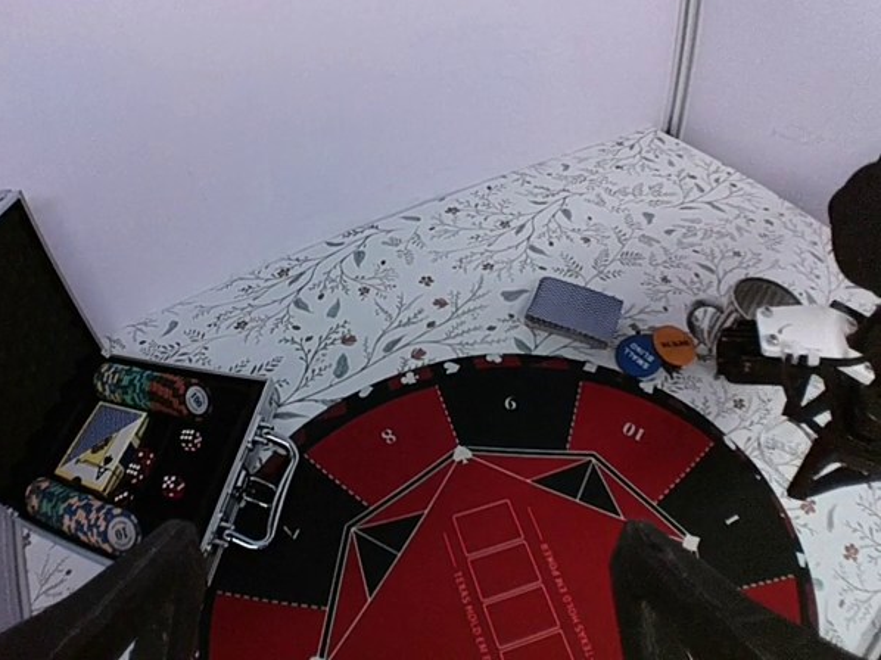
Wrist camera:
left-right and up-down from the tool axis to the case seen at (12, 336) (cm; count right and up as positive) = [-34.4, -9.0]
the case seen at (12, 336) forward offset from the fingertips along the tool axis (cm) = 23.6
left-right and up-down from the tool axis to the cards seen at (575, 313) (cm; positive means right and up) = [16.5, -12.7]
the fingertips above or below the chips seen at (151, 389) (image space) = below
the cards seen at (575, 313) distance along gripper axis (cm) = 36.0
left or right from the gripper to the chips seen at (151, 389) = left
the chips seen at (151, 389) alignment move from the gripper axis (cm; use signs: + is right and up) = [-23.7, -16.9]
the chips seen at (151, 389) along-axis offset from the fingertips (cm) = 28.3
